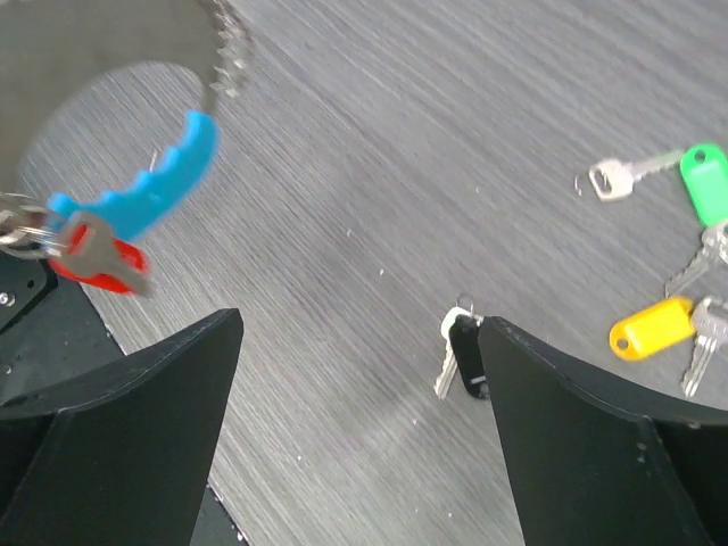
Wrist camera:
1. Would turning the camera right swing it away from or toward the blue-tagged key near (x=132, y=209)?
Away from.
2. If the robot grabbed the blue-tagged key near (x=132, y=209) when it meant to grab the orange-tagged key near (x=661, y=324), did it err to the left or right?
Left.
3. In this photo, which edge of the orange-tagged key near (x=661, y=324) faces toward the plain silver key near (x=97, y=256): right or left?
Left.
